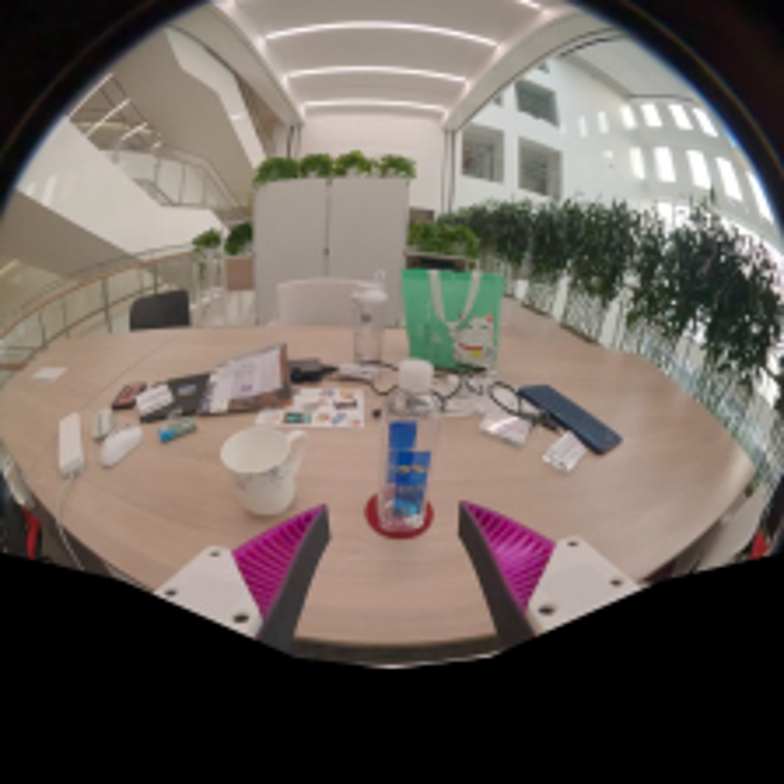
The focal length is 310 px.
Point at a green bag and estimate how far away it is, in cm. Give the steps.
Position in the image: (453, 320)
Opposite edges: (407, 318), (498, 318)
Size in the image = 498 − 407 = 91 px
Actual size ≈ 23.7 cm
Depth = focal length × actual size / size in the image = 310 × 23.7 / 91 = 80.7 cm
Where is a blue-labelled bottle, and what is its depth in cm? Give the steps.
Position in the image: (411, 411)
Opposite edges: (386, 444), (432, 448)
Size in the image = √((432 − 386)² + (448 − 444)²) = 46 px
Actual size ≈ 4.1 cm
Depth = focal length × actual size / size in the image = 310 × 4.1 / 46 = 27.6 cm
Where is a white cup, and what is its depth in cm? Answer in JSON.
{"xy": [264, 481], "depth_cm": 31.4}
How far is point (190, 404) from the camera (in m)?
0.56
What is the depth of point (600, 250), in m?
2.24
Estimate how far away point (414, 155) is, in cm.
551.8
